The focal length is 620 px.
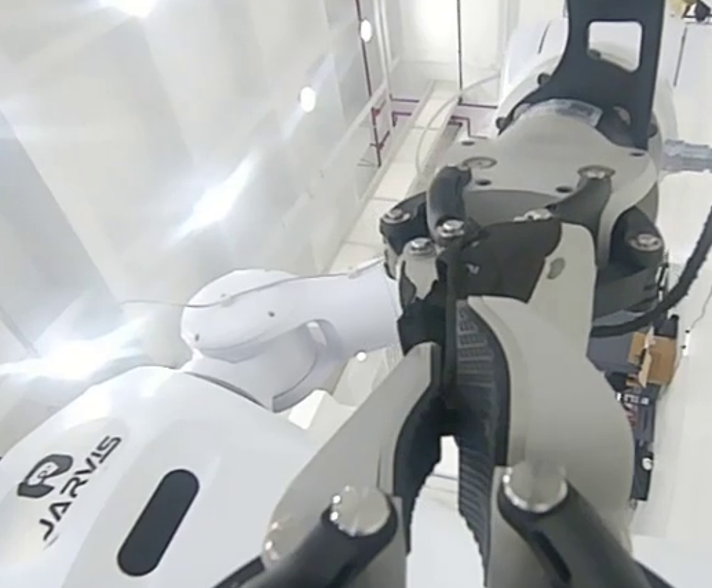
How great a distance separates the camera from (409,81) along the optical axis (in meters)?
7.920

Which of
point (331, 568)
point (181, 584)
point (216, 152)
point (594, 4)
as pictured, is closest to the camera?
point (331, 568)

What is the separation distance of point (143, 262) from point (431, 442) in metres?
5.461

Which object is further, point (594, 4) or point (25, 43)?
point (25, 43)

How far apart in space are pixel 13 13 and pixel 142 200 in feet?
4.642

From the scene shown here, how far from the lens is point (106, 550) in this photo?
0.383 meters

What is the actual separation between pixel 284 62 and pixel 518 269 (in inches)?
259.40

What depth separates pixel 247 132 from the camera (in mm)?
6034

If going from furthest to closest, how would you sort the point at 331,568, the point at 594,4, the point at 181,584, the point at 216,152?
the point at 216,152 → the point at 181,584 → the point at 594,4 → the point at 331,568

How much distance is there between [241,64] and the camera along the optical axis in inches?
231.23

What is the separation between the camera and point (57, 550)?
38.1 cm

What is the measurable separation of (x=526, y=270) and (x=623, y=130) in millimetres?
109

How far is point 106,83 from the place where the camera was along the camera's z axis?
15.883 feet

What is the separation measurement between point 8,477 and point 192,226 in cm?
538.4

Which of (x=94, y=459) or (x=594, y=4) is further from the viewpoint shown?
(x=94, y=459)

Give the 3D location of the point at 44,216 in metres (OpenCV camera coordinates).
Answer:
(-2.089, -0.500, 4.672)

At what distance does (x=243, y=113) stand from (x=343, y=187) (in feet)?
5.660

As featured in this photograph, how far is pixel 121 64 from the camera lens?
4922 mm

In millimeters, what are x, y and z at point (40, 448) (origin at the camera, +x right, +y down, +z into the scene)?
(-210, 108, 449)

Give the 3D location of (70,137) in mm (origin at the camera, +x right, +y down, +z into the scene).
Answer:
(-1904, -1052, 4683)

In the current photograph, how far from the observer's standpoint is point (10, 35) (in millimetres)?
4293

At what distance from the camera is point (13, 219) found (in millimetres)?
4508
